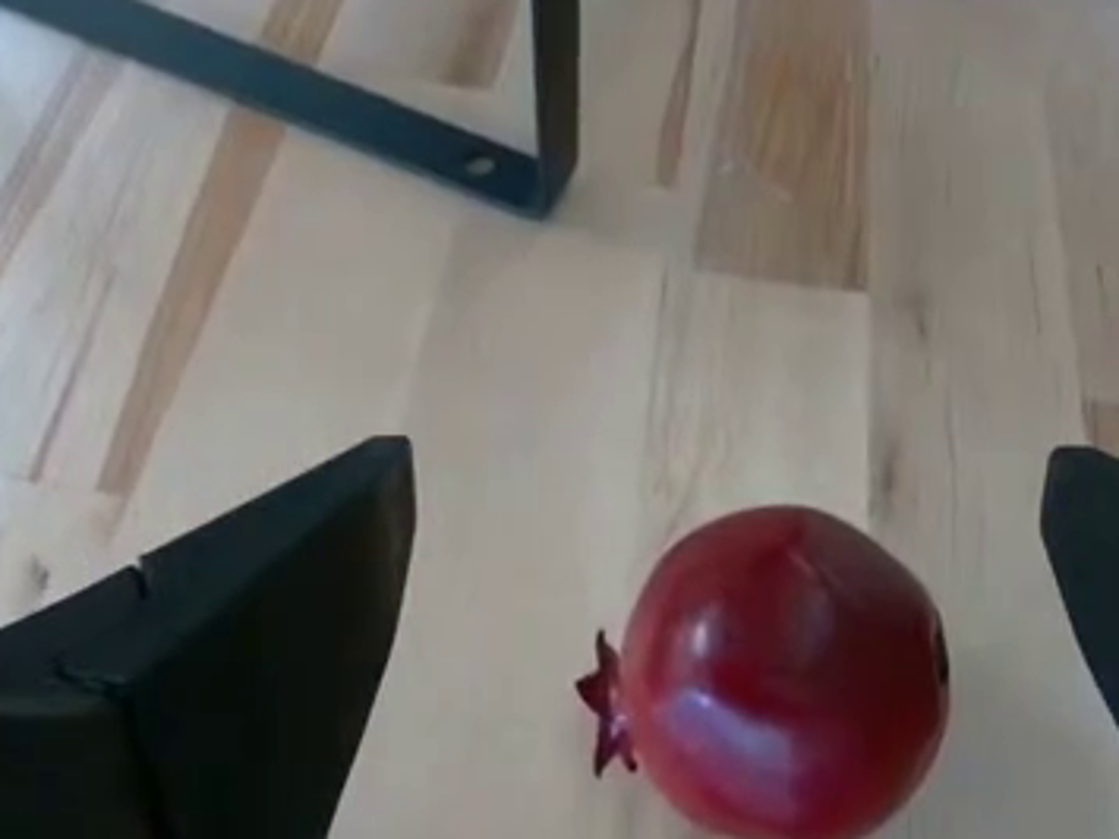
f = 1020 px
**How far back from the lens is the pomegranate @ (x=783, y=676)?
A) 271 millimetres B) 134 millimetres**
B

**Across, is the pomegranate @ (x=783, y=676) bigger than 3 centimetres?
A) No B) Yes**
B

